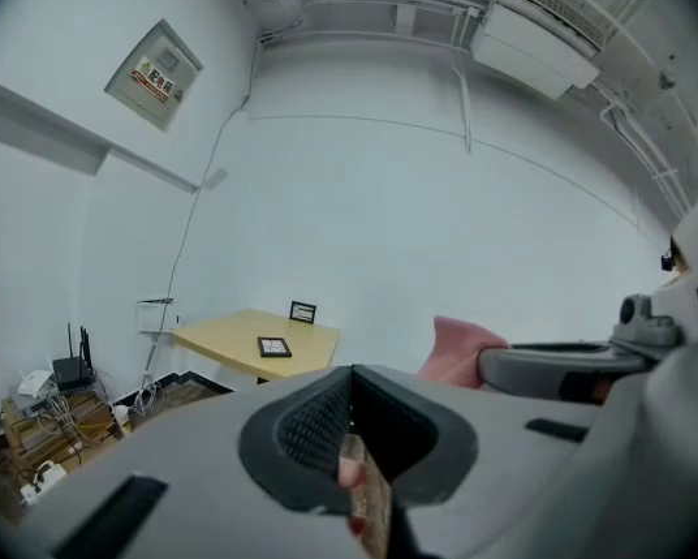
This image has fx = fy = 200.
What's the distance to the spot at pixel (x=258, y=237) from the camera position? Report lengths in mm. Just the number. 1175
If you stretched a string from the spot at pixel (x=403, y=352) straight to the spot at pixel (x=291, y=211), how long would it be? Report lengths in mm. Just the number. 1094
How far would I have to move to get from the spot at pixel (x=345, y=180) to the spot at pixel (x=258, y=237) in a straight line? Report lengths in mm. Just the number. 664
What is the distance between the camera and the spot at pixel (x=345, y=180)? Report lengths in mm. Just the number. 1123
